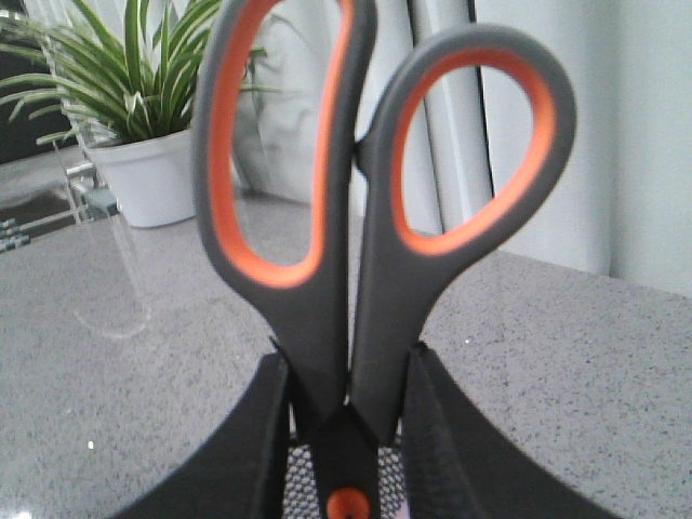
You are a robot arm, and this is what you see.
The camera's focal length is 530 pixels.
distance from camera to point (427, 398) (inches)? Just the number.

3.6

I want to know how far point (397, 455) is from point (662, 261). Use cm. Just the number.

39.6

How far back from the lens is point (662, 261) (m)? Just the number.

0.435

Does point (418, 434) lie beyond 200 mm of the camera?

No

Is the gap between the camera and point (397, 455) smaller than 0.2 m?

Yes

